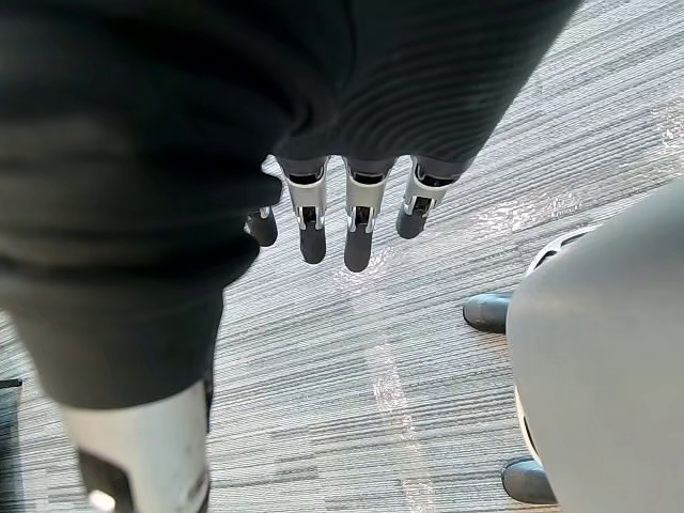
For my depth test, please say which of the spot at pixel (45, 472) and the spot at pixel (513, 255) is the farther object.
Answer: The spot at pixel (45, 472).
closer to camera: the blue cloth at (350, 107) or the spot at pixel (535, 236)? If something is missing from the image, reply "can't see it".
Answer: can't see it
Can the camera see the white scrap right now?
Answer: No.
